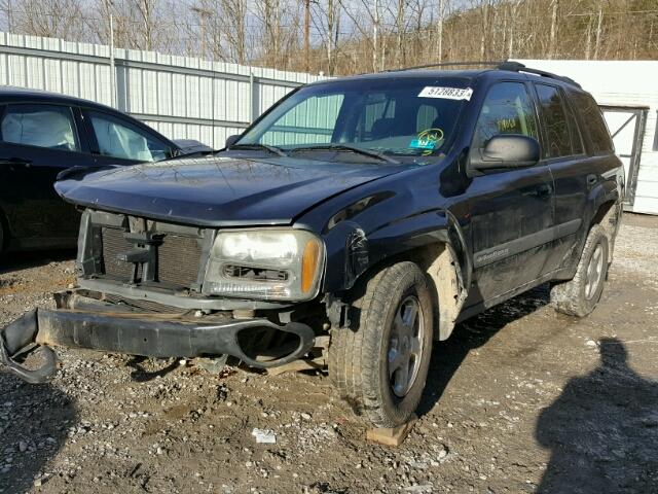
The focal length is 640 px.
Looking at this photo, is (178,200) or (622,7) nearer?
(178,200)

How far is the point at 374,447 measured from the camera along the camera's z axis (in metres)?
3.21

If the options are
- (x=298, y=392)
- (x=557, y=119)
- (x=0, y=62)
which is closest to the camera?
(x=298, y=392)

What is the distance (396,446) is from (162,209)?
1.62 meters

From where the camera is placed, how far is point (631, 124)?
13805mm

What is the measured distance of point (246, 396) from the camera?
3762 mm

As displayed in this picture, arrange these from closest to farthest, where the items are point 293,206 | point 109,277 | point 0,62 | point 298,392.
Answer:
point 293,206, point 109,277, point 298,392, point 0,62

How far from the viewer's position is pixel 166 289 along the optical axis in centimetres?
294

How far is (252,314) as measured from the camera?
2727 mm

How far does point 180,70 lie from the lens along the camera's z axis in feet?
46.3

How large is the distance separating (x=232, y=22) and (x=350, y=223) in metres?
23.5

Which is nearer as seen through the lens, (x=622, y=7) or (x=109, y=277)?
(x=109, y=277)

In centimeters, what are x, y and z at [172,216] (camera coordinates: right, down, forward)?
(-68, -13, 277)

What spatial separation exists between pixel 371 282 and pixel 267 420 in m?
1.05

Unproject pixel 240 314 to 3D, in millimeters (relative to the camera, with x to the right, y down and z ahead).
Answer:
(-379, 287, 2730)

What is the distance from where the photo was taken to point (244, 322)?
8.68 feet

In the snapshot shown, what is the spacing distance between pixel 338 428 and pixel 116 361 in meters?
1.62

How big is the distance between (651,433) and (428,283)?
149 centimetres

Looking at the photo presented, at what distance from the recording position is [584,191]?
5078 millimetres

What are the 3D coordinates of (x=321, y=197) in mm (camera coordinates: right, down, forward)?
(-34, -217, 2795)

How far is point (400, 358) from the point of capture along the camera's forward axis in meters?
3.27

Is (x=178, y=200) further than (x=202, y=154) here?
No

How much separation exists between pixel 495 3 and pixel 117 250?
26.5 m
